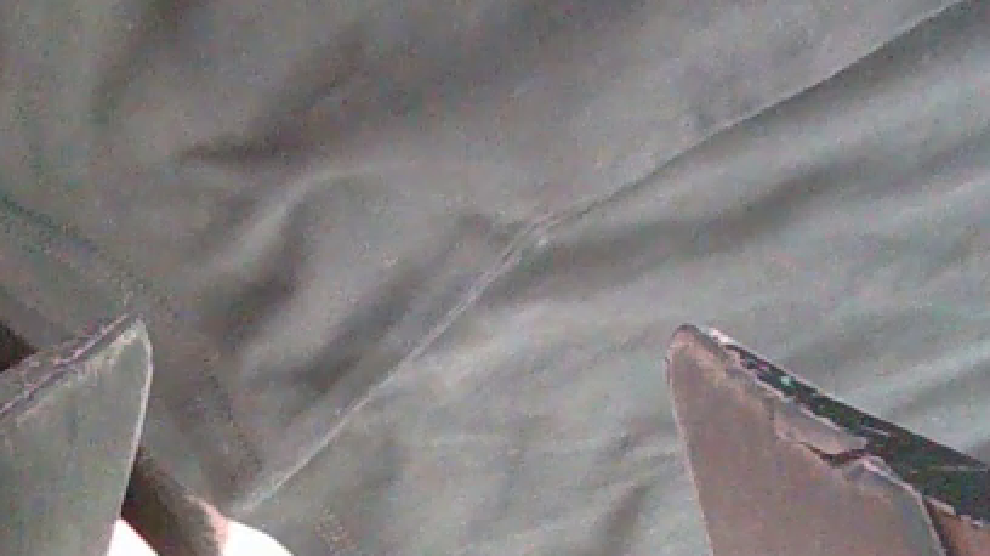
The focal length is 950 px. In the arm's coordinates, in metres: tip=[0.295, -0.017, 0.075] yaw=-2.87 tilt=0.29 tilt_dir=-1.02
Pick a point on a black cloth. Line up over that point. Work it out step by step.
Black cloth: at (442, 18)
Where the gripper would land: (438, 141)
Error right in the picture ≈ 0.000 m
Error up in the picture ≈ 0.028 m
Picture right, in the arm's axes = (cos(yaw), sin(yaw)) = (cos(-2.87), sin(-2.87)) = (-0.963, -0.268)
Picture up, in the arm's axes = (-sin(yaw), cos(yaw)) = (0.268, -0.963)
Move = error right × picture right + error up × picture up = 0.000 × (-0.963, -0.268) + 0.028 × (0.268, -0.963) = (0.008, -0.027) m
Goal = tip + move = (0.295, -0.017) + (0.008, -0.027) = (0.303, -0.044) m
Distance to move = √(0.008² + (-0.027)²) = 0.028 m
Lined up already (within 0.02 m)? 0.028 ≥ 0.02, so no
